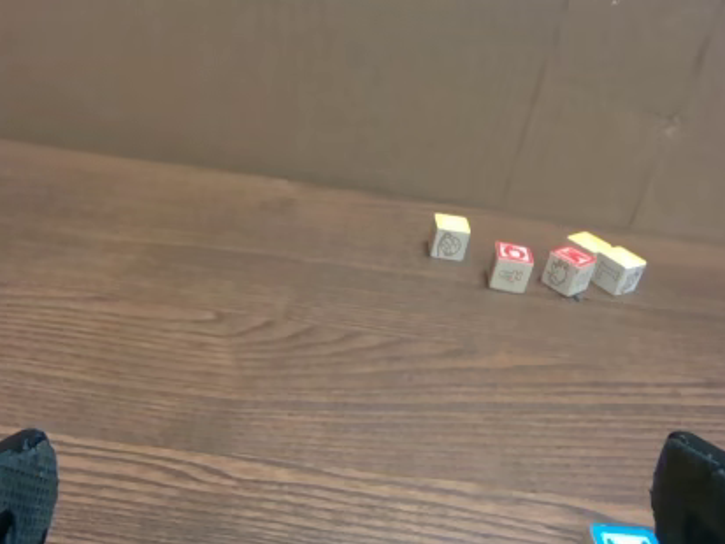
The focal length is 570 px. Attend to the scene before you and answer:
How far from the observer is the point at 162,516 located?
26.0cm

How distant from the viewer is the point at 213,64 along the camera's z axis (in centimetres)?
55.4

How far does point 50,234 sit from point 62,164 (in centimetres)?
14.7

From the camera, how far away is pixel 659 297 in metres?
0.512

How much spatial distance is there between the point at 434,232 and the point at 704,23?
1.052 feet

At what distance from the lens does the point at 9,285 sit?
0.387 meters

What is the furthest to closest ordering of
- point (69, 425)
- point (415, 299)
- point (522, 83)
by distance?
point (522, 83) → point (415, 299) → point (69, 425)

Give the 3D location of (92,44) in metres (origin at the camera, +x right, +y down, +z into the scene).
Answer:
(-0.267, -0.225, 0.548)

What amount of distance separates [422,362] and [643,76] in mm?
378

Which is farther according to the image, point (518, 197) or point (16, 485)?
point (518, 197)

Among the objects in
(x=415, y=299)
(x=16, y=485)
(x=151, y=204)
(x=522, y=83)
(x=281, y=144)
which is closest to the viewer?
(x=16, y=485)

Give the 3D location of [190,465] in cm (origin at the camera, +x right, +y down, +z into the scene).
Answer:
(-8.7, 9.8, 28.6)

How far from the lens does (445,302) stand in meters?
0.453

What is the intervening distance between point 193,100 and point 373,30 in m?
0.194

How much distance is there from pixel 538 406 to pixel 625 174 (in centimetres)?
34.5

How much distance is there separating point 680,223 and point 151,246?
0.549 meters

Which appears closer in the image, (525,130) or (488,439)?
(488,439)

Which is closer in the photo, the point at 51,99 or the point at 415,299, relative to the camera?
the point at 415,299

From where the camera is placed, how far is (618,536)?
10.06 inches

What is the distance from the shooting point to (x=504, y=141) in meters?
0.587

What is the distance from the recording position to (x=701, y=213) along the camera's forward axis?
62.6 centimetres

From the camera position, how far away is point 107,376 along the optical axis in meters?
0.329

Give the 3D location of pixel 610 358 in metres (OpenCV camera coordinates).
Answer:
(0.181, 0.063, 0.422)
